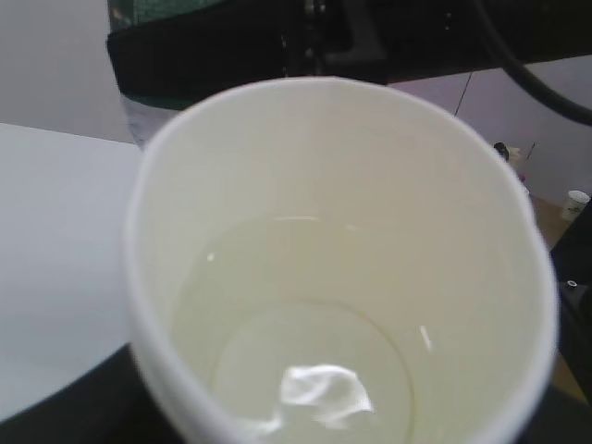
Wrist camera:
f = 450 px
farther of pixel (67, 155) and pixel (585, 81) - Pixel (585, 81)
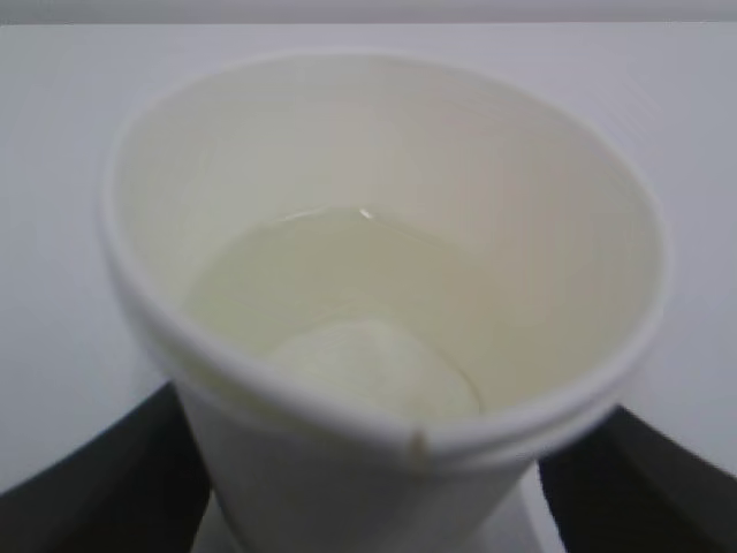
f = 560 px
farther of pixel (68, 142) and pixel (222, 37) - Pixel (222, 37)
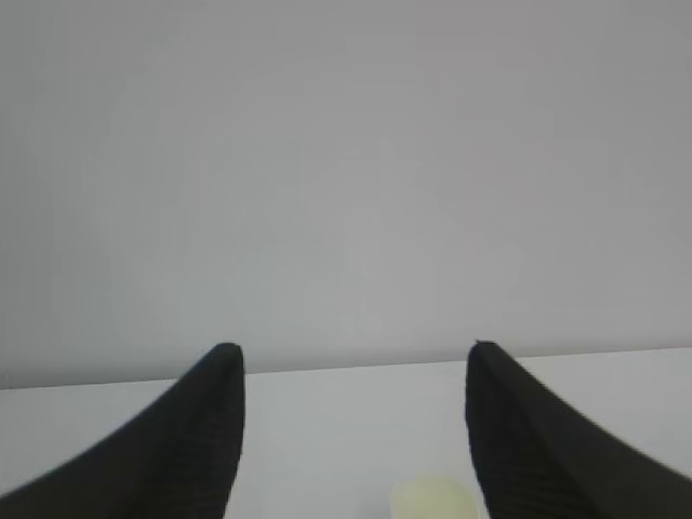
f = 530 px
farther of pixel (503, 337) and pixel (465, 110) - Pixel (503, 337)
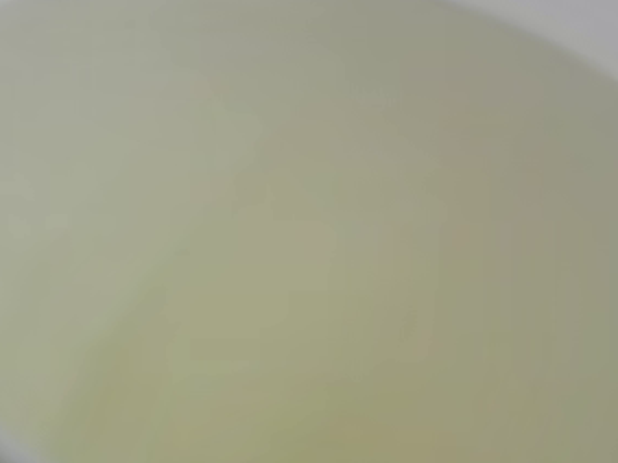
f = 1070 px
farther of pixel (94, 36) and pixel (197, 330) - Pixel (197, 330)
